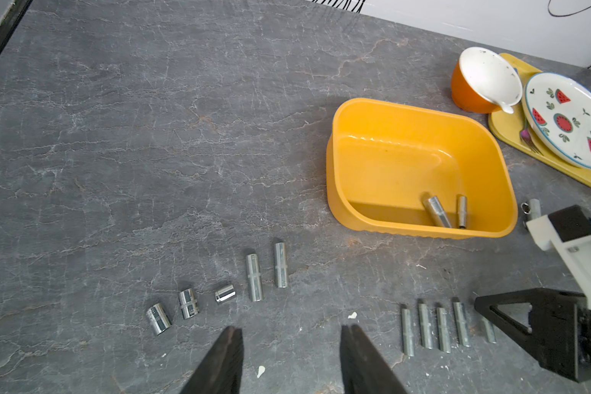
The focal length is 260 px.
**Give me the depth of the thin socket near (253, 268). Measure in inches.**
around 11.4 in

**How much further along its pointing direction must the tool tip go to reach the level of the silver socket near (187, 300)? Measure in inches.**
around 4.9 in

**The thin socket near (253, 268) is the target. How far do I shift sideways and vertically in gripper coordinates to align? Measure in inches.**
left 1.6 in, down 4.6 in

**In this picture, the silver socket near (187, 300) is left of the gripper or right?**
left

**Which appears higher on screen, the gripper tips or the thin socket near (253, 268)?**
the thin socket near (253, 268)

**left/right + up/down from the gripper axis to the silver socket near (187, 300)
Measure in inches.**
left 4.1 in, down 4.9 in

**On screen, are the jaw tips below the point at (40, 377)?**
no

